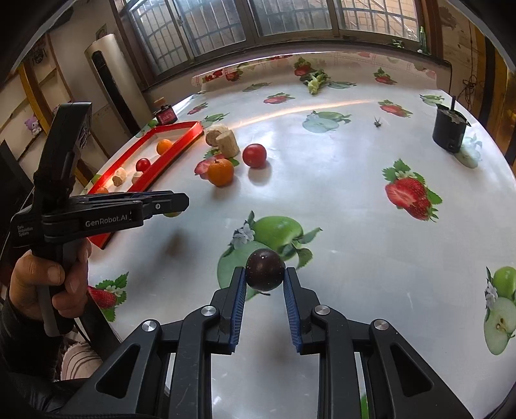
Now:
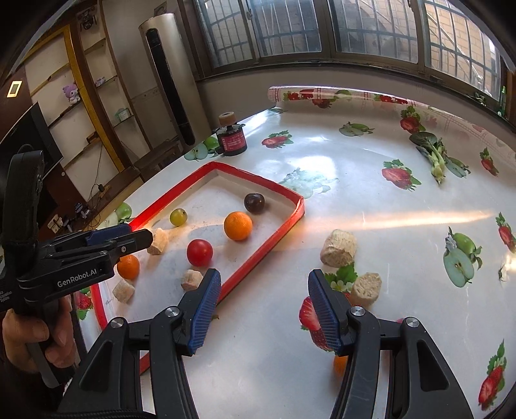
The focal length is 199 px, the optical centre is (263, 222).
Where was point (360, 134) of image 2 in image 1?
[258, 88]
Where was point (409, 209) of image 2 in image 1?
[277, 110]
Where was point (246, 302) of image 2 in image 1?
[166, 177]
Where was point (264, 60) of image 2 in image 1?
[198, 58]
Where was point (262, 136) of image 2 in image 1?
[188, 110]
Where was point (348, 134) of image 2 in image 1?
[248, 91]
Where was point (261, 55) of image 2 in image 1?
[195, 55]
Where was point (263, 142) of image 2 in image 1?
[188, 113]
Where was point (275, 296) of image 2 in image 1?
[182, 168]
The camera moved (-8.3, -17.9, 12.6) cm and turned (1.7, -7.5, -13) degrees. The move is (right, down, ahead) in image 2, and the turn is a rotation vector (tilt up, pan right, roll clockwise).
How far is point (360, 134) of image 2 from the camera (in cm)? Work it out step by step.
Match in image 1: (258, 88)
Lens distortion: too large to triangulate
Depth ~ 38.8 cm
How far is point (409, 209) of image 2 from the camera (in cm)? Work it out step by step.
Match in image 1: (277, 110)
Lens distortion: too large to triangulate
Depth ~ 22.5 cm
